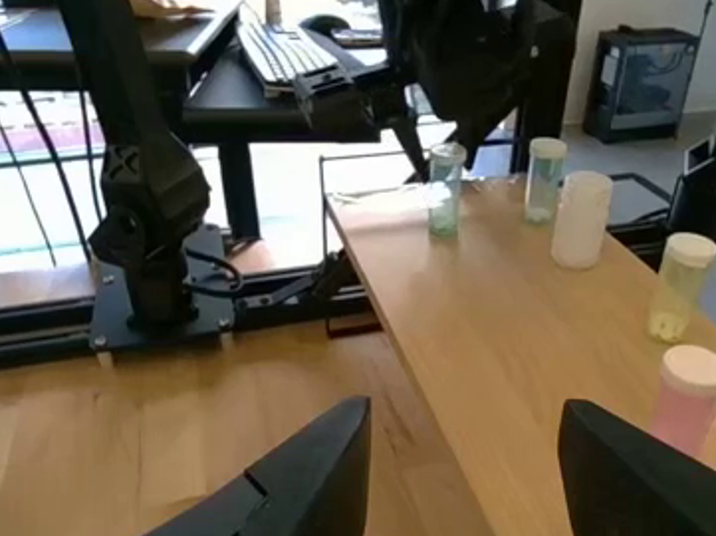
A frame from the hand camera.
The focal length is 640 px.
> Using clock directions with 12 straight ahead, is the pale yellow bottle @ (689, 249) nearer 9 o'clock or 3 o'clock for someone in front of the camera facing it?
A. 3 o'clock
B. 9 o'clock
B
> If the hand sits mid-frame, which side of it, left or right, has more room to spare because of the pale yellow bottle @ (689, 249)?
A. left
B. right
A
